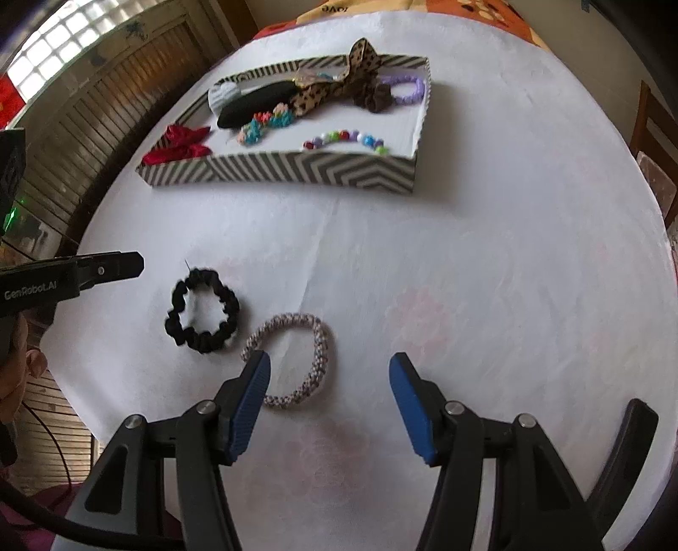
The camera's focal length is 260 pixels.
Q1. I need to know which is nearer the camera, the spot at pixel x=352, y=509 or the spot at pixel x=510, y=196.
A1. Closer: the spot at pixel x=352, y=509

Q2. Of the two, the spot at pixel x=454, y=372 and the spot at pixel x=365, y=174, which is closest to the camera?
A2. The spot at pixel x=454, y=372 is closer.

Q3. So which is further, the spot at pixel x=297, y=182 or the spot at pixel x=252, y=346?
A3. It's the spot at pixel x=297, y=182.

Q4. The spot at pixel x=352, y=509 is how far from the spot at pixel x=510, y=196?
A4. Approximately 25 cm.

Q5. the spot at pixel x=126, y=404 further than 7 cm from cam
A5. Yes.

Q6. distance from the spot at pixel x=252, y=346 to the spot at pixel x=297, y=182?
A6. Estimated: 14 cm.

